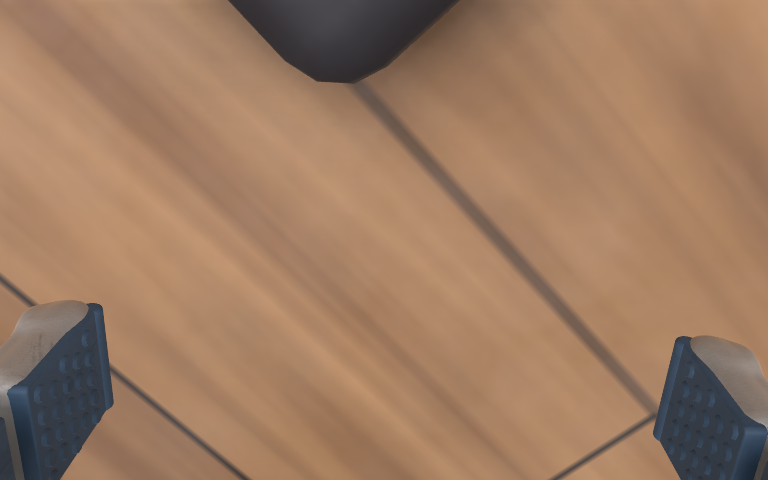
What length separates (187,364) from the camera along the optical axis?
0.245m

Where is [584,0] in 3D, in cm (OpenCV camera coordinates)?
(5.5, -6.6, 19.6)

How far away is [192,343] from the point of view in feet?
0.792

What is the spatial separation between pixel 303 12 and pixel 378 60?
2.1 centimetres

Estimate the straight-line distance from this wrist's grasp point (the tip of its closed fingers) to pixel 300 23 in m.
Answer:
0.077

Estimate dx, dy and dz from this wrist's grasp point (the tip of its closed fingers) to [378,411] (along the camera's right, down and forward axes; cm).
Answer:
(-0.2, 3.6, 11.3)

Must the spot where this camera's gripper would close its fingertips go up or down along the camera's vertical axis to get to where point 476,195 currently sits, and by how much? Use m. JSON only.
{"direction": "up", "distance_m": 0.038}

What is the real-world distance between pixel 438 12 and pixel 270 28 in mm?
39

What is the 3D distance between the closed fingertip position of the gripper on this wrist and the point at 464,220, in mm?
93

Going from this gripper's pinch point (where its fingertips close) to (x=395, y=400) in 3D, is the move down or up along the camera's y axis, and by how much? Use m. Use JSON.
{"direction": "down", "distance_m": 0.031}

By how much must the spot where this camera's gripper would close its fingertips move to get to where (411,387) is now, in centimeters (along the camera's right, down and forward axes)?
(0.9, 2.6, 10.9)

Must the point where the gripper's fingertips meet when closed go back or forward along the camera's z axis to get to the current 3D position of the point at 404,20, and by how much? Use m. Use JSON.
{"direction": "forward", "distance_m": 0.022}

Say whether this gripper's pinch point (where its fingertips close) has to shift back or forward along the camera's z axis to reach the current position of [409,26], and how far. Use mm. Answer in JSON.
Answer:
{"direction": "forward", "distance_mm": 25}

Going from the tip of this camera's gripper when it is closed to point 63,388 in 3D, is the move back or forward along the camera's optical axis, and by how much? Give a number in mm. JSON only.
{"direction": "back", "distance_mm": 19}

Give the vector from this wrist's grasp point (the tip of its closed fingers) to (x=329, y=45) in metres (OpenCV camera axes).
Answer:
(-0.013, -0.068, 0.022)

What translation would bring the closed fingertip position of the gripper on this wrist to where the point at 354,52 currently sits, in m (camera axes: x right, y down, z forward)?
(-0.007, -0.067, 0.023)

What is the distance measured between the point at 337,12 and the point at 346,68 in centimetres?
1.4

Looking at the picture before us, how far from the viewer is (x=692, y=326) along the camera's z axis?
9.25 inches

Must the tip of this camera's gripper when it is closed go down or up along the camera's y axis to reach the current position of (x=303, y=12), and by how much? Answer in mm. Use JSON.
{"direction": "up", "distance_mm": 74}

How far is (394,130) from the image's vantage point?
21.1 centimetres
